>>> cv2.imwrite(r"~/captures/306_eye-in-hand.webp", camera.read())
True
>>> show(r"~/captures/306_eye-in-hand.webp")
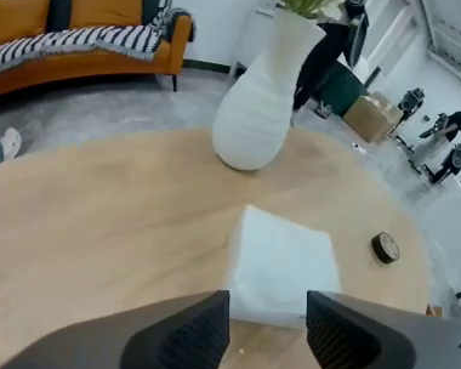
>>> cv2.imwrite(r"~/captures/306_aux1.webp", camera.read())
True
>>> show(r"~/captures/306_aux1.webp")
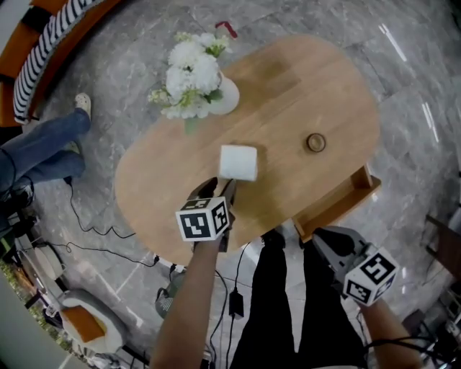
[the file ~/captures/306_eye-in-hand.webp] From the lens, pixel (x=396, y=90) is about 3.56m away.
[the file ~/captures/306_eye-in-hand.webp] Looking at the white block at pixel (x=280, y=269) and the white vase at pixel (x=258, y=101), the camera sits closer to the white block.
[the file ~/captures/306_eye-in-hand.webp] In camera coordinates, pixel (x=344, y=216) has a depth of 0.27m.
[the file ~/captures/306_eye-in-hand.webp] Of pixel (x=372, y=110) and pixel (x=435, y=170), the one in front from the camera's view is pixel (x=372, y=110).
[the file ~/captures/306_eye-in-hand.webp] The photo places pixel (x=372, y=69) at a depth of 2.87m.
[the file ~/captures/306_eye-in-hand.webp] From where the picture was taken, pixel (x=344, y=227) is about 0.25m away.
